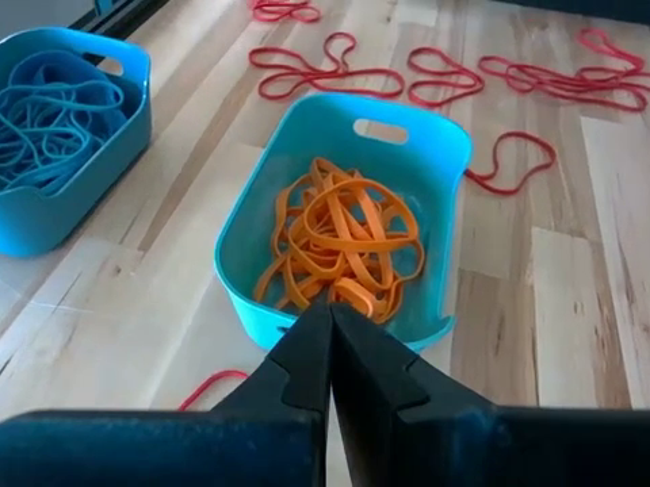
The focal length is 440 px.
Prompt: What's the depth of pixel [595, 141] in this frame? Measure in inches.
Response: Approximately 14.0 in.

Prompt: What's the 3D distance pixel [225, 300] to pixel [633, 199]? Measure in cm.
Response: About 28.6 cm.

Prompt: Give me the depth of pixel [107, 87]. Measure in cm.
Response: 28.4 cm or so.

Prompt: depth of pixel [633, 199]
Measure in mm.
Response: Close to 318 mm.

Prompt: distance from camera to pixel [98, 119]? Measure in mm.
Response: Pixel [98, 119] sits about 277 mm away.

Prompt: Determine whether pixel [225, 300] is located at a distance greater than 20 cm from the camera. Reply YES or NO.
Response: YES

